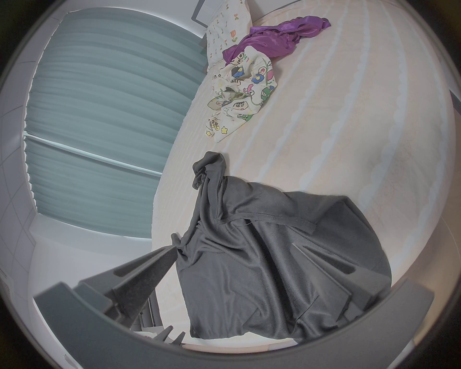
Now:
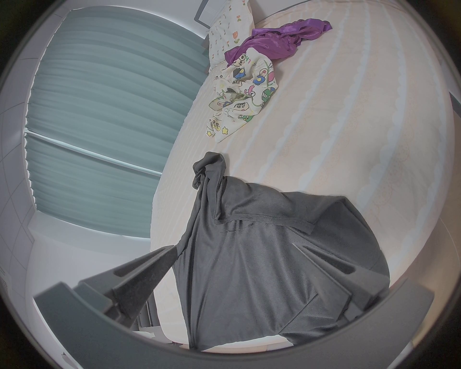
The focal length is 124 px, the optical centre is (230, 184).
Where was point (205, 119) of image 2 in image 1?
[204, 119]
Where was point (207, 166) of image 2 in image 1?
[207, 165]
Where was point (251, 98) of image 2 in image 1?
[250, 97]
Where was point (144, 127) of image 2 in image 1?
[143, 128]
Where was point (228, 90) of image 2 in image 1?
[227, 89]
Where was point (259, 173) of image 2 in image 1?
[260, 172]
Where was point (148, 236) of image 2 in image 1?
[149, 236]
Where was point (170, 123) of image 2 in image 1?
[168, 123]
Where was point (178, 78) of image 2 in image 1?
[176, 77]
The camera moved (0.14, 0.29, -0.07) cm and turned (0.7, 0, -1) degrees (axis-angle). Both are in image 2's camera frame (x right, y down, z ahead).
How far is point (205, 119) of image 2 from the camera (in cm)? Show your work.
Match in image 1: (204, 119)
Lens distortion: too large to triangulate
Depth ≈ 56.2 cm
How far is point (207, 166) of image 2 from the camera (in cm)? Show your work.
Match in image 1: (207, 165)
Lens distortion: small
With the camera's turn undone = (207, 165) rotated by (-0.7, 0, 1) degrees = (207, 166)
Shift in x = 207 − 207 = 0 px, too small to triangulate
Depth ≈ 35.5 cm
